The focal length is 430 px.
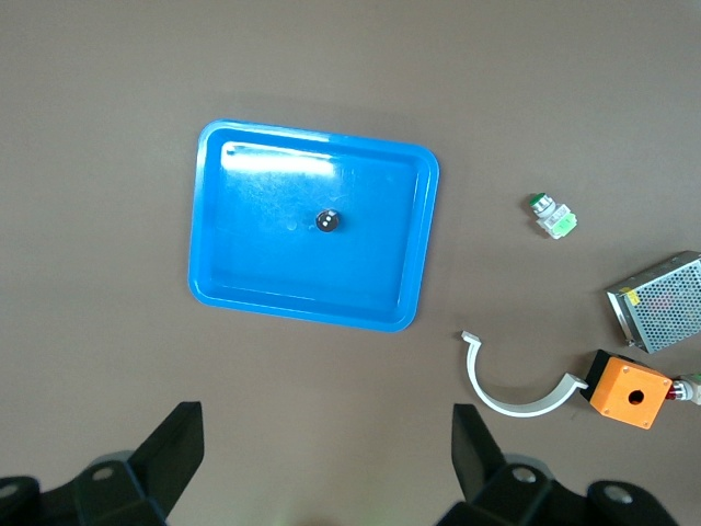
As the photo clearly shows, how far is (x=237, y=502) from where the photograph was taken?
0.703 meters

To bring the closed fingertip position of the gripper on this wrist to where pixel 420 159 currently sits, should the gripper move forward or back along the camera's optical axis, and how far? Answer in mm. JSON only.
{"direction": "forward", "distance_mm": 410}

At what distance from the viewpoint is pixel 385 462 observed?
26.74 inches

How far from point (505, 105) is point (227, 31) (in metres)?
0.396

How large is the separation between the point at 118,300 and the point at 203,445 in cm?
58.2

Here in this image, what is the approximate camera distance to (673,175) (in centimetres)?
58.7

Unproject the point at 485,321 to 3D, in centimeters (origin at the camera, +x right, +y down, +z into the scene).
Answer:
(19.7, 8.1, 63.3)

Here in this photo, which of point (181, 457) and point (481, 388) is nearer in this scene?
point (181, 457)

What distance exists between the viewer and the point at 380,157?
0.593 m

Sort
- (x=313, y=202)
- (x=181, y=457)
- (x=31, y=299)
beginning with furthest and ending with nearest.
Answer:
1. (x=31, y=299)
2. (x=313, y=202)
3. (x=181, y=457)

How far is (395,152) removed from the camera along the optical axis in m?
0.573

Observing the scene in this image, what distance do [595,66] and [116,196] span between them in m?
0.699

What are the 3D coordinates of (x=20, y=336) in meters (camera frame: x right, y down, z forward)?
(-0.530, 0.110, 0.669)

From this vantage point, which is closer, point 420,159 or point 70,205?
point 420,159

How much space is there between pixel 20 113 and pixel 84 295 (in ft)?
0.910

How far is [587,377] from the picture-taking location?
63.8cm

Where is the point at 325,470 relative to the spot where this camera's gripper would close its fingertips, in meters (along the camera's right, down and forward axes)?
(-0.035, 0.267, 0.522)

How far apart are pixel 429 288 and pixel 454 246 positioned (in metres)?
0.072

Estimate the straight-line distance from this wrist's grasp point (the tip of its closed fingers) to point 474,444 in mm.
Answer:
63

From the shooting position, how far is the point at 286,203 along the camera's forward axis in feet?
2.017

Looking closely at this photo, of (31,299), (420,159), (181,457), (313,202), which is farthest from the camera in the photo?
(31,299)

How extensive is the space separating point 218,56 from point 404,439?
632 millimetres

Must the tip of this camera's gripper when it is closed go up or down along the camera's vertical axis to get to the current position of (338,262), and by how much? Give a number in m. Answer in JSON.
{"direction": "up", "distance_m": 0.070}

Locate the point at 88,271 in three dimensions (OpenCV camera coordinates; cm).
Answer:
(-40.7, 0.5, 64.6)

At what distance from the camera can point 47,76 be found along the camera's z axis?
599 mm

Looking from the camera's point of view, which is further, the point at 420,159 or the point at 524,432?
the point at 524,432

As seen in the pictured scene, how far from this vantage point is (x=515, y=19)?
0.562 m
